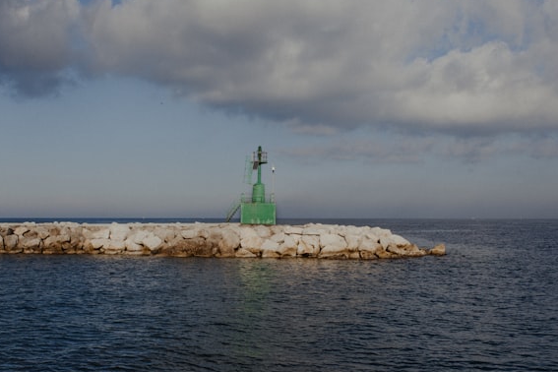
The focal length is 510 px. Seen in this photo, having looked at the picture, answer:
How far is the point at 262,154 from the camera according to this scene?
57.3 metres

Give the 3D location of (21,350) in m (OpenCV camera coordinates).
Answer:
(-9.21, 5.91, 17.51)

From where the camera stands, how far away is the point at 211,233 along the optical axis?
49.3 metres

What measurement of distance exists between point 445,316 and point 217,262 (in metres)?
23.4

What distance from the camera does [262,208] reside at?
57.8 metres

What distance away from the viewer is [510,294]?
33575mm

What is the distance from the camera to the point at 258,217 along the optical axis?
57747mm

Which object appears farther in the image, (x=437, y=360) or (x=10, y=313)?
(x=10, y=313)

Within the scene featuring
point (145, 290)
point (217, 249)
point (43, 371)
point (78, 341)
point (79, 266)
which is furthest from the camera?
point (217, 249)

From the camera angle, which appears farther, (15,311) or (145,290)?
(145,290)

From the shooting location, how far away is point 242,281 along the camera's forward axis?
33962 millimetres

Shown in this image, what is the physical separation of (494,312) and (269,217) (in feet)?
110

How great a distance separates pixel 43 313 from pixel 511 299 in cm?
2655

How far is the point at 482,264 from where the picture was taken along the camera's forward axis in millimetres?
52415

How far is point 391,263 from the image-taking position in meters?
48.3

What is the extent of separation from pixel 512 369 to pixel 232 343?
9.67 metres

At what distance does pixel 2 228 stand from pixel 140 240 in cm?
1517

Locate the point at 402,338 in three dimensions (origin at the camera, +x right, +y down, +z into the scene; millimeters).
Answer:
(4981, 6253, 21036)

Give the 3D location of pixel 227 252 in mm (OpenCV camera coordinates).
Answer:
(-5065, 6552, 49115)

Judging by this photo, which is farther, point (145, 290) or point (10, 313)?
point (145, 290)

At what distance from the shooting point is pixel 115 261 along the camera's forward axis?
4492 centimetres

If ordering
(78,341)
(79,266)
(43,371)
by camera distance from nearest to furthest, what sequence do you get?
1. (43,371)
2. (78,341)
3. (79,266)

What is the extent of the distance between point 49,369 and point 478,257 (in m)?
53.5
